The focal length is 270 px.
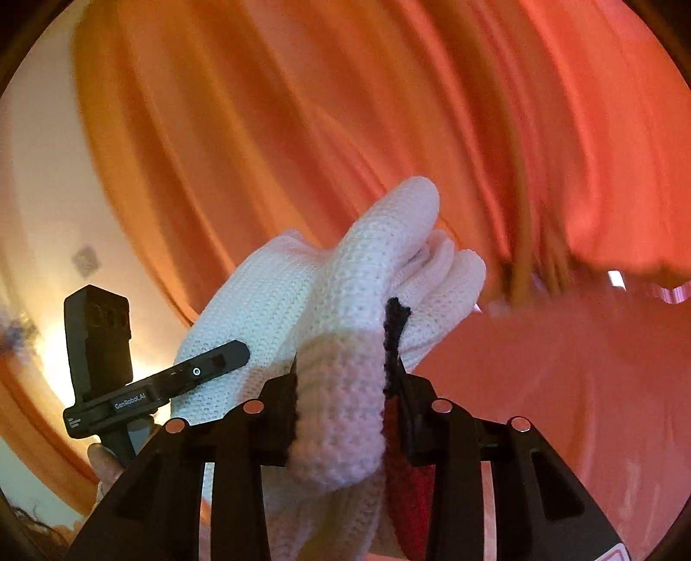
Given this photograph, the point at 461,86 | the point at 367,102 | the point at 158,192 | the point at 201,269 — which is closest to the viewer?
the point at 461,86

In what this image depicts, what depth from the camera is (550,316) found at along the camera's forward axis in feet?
1.451

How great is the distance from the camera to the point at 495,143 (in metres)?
0.347

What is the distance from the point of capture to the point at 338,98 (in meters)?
0.371

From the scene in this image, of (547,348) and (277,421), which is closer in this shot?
(277,421)

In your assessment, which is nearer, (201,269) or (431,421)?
(431,421)

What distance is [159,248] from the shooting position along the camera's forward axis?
1.903 ft

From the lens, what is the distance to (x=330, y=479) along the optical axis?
2.90 inches

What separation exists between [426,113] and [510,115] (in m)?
0.143

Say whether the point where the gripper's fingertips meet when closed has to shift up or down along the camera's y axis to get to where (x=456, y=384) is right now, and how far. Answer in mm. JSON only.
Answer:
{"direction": "down", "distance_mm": 142}

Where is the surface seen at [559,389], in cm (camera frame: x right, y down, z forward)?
(36.6, 17.1, 32.1)

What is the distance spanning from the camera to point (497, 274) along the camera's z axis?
1.596ft

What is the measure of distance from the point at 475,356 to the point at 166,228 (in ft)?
2.571

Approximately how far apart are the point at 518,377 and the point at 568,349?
0.400 feet

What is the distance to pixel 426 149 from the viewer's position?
0.392m

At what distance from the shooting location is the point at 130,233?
22.43 inches

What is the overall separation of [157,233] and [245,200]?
278 millimetres

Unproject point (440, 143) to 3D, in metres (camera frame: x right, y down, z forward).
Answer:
(0.156, -0.243, 0.374)

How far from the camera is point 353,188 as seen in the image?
0.484 metres

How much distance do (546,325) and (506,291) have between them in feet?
0.402

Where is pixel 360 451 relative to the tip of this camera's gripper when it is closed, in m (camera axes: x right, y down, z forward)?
(0.004, 0.018, -0.051)

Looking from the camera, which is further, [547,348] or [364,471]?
[547,348]

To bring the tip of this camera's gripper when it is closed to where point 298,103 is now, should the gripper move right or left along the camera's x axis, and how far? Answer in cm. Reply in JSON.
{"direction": "left", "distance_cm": 8.8}

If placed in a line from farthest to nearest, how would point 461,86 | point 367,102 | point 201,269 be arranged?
1. point 201,269
2. point 367,102
3. point 461,86

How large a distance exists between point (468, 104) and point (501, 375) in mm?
479

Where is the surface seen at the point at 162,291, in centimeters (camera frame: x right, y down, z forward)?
(-59.2, 0.7, 70.5)

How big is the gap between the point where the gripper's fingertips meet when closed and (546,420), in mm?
400
